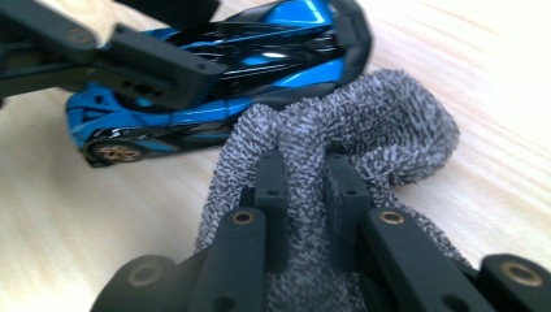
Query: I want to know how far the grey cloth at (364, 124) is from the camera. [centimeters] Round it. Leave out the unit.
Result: 8
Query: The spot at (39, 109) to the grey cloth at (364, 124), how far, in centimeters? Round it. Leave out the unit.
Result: 19
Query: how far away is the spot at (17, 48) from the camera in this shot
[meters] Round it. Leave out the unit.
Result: 0.07
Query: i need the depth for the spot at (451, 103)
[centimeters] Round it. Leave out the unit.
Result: 13
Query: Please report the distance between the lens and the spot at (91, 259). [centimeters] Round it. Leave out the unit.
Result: 13
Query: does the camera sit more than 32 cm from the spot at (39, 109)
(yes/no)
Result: No
